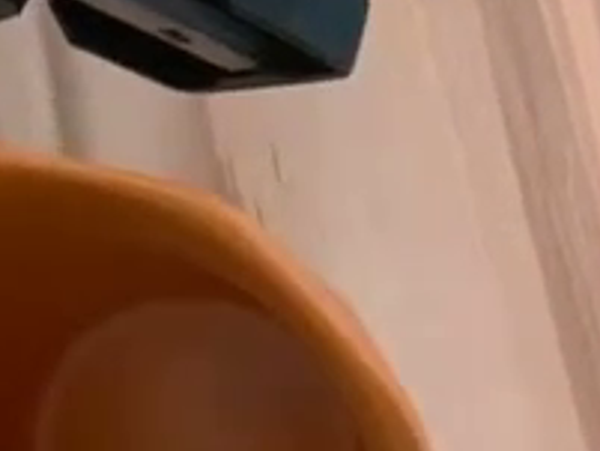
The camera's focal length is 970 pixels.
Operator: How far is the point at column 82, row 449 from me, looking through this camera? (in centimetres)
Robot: around 15.1 centimetres
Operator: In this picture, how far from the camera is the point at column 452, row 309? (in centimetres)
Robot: around 36.7 centimetres
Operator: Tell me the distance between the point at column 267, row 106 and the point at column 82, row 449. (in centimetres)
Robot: around 25.7 centimetres
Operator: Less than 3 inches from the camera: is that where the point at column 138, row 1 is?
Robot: no
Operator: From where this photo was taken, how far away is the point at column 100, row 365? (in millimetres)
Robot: around 151 millimetres
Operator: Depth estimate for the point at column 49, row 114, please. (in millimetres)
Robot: around 348 millimetres
